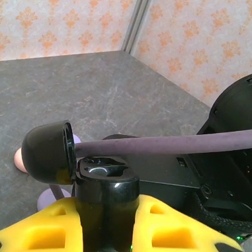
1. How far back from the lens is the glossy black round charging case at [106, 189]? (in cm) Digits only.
7.5
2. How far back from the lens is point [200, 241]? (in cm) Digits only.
6.5
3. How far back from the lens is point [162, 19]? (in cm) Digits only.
86.9
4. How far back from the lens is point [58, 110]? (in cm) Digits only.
53.5
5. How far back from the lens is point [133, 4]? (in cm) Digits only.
87.7
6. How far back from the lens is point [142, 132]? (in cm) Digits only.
57.3
